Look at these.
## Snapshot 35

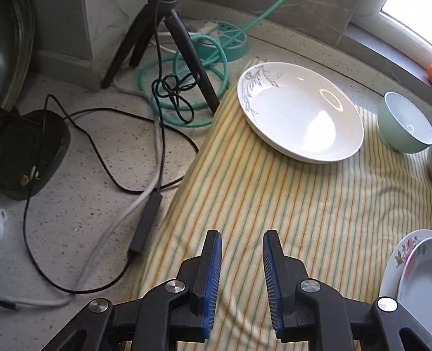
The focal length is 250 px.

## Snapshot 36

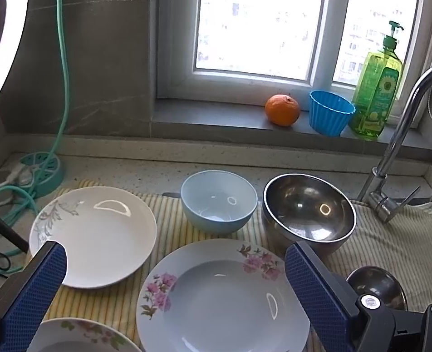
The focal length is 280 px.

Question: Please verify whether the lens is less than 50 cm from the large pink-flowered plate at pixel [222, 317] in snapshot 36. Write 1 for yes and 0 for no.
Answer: 1

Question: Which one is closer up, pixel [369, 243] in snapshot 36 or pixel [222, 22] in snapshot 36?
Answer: pixel [369, 243] in snapshot 36

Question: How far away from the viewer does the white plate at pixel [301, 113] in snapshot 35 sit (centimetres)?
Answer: 33.2

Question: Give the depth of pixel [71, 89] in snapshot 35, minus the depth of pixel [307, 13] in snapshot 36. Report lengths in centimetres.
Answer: -20.5

